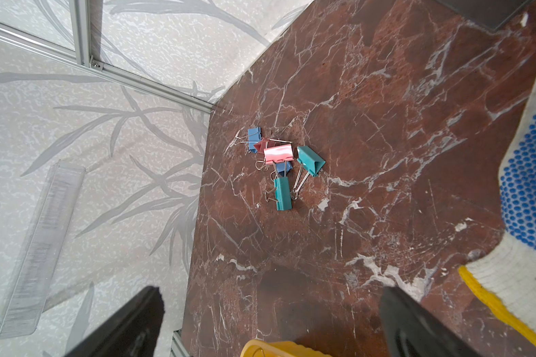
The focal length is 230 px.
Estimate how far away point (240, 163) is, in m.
0.569
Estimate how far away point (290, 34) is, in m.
0.491
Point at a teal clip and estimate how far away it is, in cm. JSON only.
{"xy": [310, 159], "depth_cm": 34.3}
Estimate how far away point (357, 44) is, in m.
0.334
